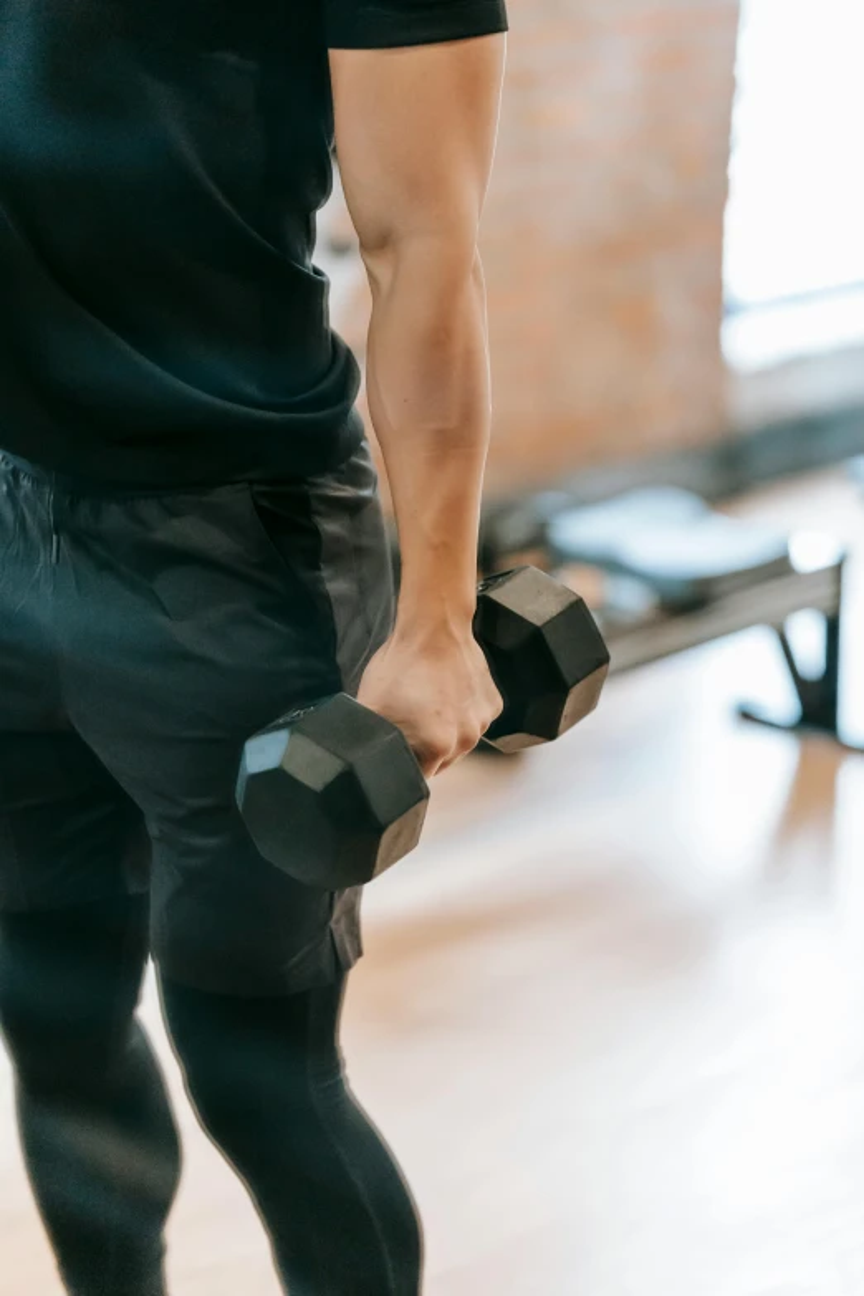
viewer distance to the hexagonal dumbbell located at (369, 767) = 1714 mm
